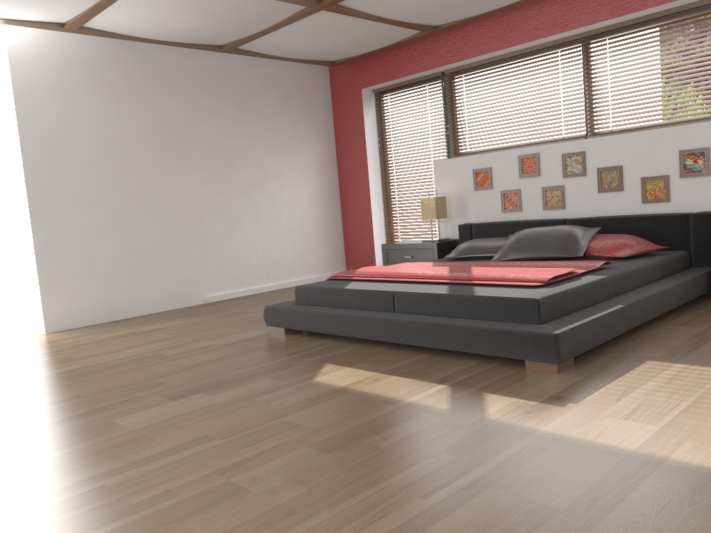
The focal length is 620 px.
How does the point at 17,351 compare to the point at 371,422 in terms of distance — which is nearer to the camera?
the point at 371,422

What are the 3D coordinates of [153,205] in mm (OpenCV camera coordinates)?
(-1853, -558, 5655)

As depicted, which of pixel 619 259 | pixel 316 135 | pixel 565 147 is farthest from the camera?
pixel 316 135

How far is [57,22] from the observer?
15.3 ft

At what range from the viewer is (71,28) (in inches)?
187

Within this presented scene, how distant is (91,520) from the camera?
1.73m

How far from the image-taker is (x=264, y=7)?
4623 mm

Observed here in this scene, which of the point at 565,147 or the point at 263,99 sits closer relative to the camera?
the point at 565,147

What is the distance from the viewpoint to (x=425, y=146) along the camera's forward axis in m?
6.57

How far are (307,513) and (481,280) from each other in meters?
2.13

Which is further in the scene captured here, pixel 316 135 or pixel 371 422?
pixel 316 135

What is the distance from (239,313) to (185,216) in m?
1.26

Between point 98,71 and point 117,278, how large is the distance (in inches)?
70.7

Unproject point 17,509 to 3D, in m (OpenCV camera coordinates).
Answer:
(-1.01, 0.73, 1.84)

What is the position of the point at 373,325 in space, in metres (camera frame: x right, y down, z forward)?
(0.10, 0.33, 3.49)

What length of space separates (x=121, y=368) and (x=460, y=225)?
3329mm

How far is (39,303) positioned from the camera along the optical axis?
5035mm

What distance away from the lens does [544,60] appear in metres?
5.44

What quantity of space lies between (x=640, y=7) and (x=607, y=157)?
113 centimetres

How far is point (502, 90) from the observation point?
227 inches

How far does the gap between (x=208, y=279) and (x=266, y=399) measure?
3.53m

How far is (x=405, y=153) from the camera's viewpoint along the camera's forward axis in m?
6.79

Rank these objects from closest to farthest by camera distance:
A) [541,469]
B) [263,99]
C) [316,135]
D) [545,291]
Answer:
[541,469] → [545,291] → [263,99] → [316,135]
